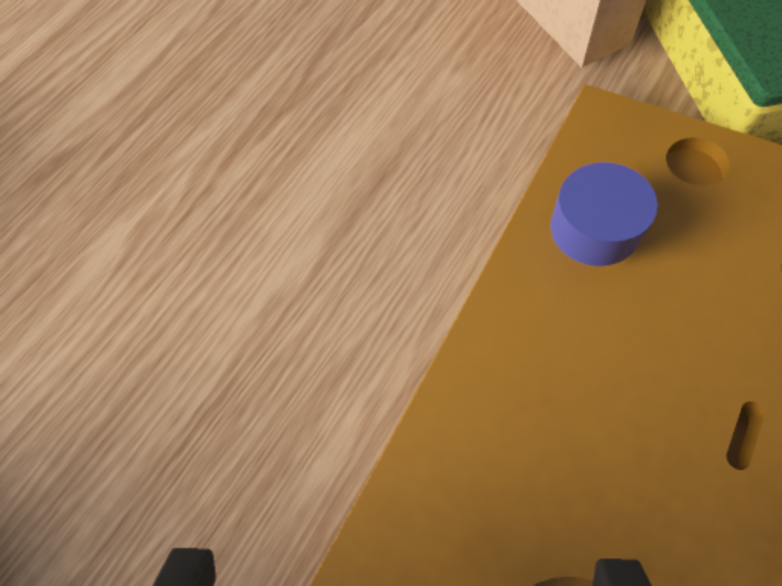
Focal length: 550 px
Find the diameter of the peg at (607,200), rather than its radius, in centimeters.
About 2.7 centimetres

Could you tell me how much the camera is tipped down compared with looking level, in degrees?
About 64°

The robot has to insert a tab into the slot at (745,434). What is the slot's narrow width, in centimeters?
About 0.6 centimetres

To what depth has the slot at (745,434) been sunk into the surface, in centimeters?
About 0.8 centimetres

